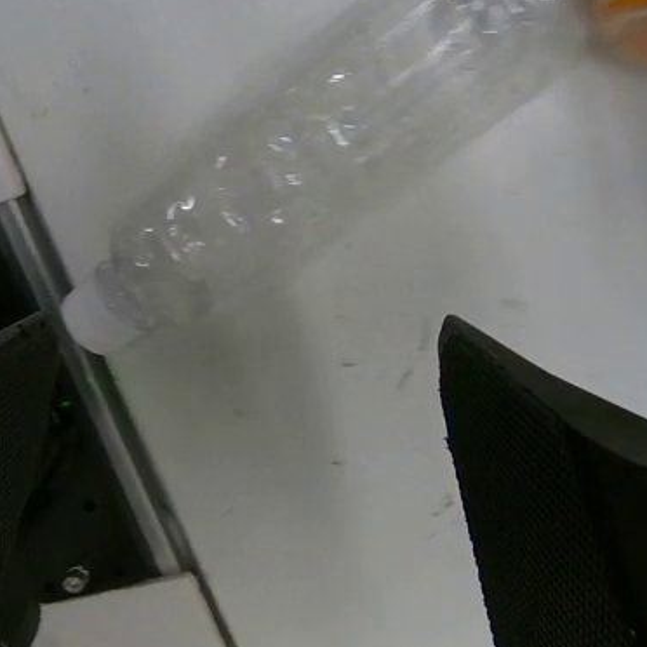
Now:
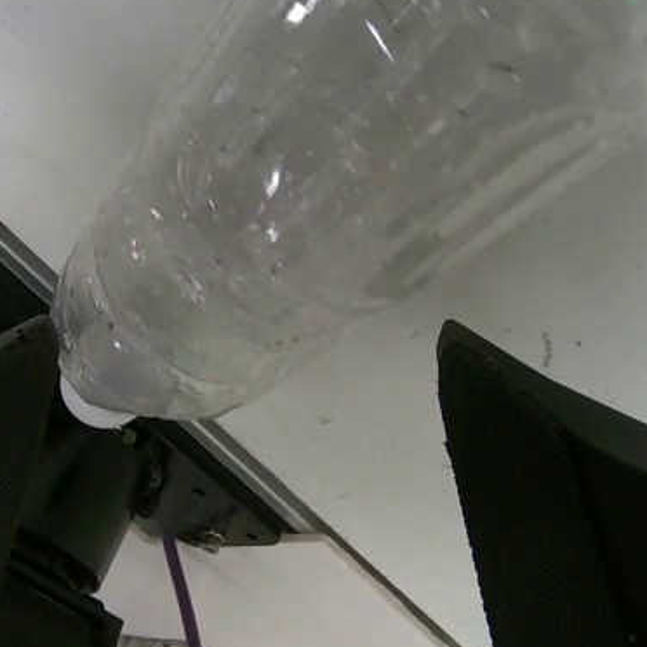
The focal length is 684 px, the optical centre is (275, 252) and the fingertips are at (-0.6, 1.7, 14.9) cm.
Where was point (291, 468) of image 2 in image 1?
[185, 476]
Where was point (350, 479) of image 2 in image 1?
[240, 489]
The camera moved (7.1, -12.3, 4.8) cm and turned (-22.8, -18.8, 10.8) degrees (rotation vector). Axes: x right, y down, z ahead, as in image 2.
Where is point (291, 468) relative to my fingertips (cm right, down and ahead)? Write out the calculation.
Same point in image 1: (185, 476)
Lens distortion: small
With the camera's turn undone = (185, 476) rotated by (22.8, 18.8, -10.8) degrees = (429, 188)
Shift in y = 188 - 468 = -280 px
Pixels from centre = 188 - 252 = -64 px
Depth = (focal length * move down - pixels from centre * move ahead) / shift = (684 * (-12.3) - (-64) * 4.8) / (-280) = (-8413.2 - (-307.2)) / (-280) = -8106 / (-280) = 28.9 cm
Right of the camera = (x - centre x) * depth / focal length = (291 - 275) * 28.9 / 684 = 0.7 cm
Down from the camera = (y - centre y) * depth / focal length = (468 - 252) * 28.9 / 684 = 9.1 cm
Offset = (right, down, depth) - fingertips = (0.7, 9.1, 28.9) - (-0.6, 1.7, 14.9) = (1.3, 7.4, 14.0) cm
Would the fingertips close on that exact spot? no
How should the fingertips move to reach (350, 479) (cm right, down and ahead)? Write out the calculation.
Same point in image 1: (240, 489)
Lens distortion: small
With the camera's turn undone = (240, 489) rotated by (22.8, 18.8, -10.8) degrees = (486, 192)
Shift in y = 192 - 479 = -287 px
Pixels from centre = 192 - 252 = -60 px
Depth = (focal length * move down - pixels from centre * move ahead) / shift = (684 * (-12.3) - (-60) * 4.8) / (-287) = (-8413.2 - (-288)) / (-287) = -8125.2 / (-287) = 28.3 cm
Right of the camera = (x - centre x) * depth / focal length = (350 - 275) * 28.3 / 684 = 3.1 cm
Down from the camera = (y - centre y) * depth / focal length = (479 - 252) * 28.3 / 684 = 9.4 cm
Offset = (right, down, depth) - fingertips = (3.1, 9.4, 28.3) - (-0.6, 1.7, 14.9) = (3.7, 7.7, 13.4) cm
Would the fingertips close on that exact spot? no
